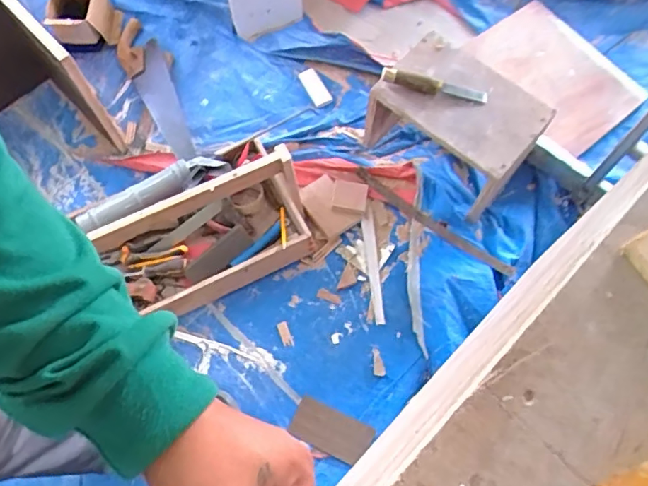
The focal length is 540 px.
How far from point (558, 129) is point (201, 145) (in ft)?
2.675

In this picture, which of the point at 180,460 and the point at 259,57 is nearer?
the point at 180,460

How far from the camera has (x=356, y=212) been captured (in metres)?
1.145

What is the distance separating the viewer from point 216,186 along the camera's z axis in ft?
3.227

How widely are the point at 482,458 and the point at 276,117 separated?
105.7cm

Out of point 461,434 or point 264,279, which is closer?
point 461,434

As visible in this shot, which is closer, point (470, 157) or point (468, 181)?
point (470, 157)

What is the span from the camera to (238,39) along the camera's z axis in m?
1.346

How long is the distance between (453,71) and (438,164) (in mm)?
217

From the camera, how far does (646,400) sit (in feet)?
1.026

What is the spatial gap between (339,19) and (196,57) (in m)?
0.395

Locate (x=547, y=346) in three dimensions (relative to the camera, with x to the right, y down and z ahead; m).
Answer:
(0.134, 0.062, 0.325)

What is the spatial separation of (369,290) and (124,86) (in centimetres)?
76.0

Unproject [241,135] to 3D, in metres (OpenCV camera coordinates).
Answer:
(-0.192, -0.251, 1.264)

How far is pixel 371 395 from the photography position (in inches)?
41.07

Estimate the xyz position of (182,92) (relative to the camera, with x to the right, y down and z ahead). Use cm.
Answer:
(-34.0, -36.1, 130.4)

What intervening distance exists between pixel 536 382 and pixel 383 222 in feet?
2.903

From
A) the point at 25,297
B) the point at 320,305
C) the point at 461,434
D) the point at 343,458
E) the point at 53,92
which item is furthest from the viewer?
the point at 53,92

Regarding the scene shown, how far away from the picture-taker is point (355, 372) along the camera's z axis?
3.484ft

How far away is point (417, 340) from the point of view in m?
1.066

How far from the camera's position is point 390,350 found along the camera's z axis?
1067mm

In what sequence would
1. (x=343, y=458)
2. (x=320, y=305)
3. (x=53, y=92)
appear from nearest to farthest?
(x=343, y=458)
(x=320, y=305)
(x=53, y=92)

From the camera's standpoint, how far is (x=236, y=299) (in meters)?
1.108
